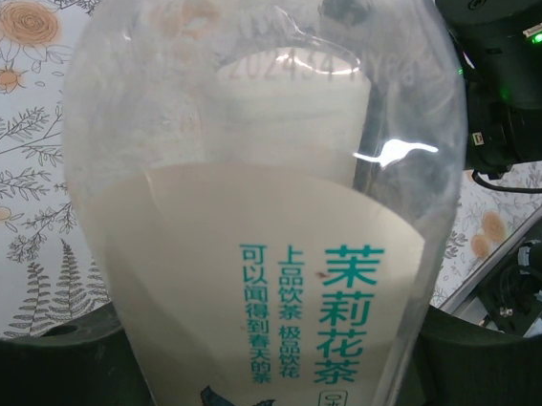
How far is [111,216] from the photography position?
0.063 metres

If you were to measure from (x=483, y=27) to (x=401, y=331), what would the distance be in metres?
0.119

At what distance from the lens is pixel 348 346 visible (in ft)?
0.230

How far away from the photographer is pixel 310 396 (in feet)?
0.251

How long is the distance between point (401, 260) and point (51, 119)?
0.286 metres

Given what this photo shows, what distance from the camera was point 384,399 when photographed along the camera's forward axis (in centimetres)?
7.9

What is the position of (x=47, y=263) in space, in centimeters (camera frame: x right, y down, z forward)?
(-14.6, 3.9, 24.0)

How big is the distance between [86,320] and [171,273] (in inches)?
1.28

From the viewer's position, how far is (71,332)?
0.074m

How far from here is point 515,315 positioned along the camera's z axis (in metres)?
0.403

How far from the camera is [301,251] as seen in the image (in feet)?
0.200

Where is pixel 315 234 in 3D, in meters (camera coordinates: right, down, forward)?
(0.007, 0.005, 0.060)

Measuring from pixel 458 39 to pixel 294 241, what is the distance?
13.4 centimetres

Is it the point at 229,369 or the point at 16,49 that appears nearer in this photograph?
the point at 229,369

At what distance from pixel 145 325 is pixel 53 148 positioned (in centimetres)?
24.2

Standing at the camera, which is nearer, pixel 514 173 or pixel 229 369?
pixel 229 369

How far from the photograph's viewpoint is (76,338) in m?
0.067

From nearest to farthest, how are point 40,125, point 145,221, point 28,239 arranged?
point 145,221, point 28,239, point 40,125

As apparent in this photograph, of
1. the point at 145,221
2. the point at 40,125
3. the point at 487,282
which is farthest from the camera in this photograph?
the point at 487,282

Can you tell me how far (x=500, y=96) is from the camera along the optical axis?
0.557ft

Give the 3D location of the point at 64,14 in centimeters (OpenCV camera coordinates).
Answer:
(-16.7, -15.2, 30.2)

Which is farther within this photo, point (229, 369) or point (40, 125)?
point (40, 125)
